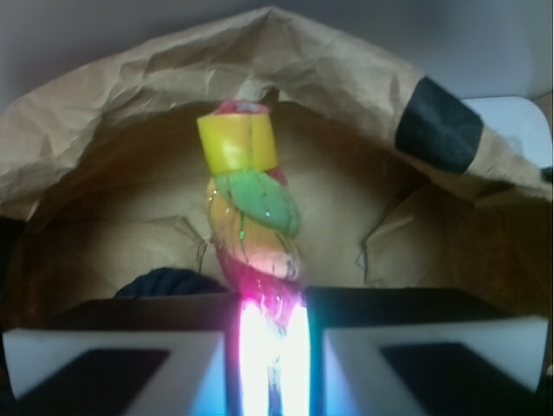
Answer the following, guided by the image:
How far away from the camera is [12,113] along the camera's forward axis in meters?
0.071

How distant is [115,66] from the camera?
7.0 cm

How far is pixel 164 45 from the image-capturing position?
7.1cm

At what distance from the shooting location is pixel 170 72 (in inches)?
2.99

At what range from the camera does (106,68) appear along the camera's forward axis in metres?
0.071

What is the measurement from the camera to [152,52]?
0.071 meters

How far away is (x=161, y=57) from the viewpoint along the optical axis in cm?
7.2

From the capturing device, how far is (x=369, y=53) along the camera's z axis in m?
0.070
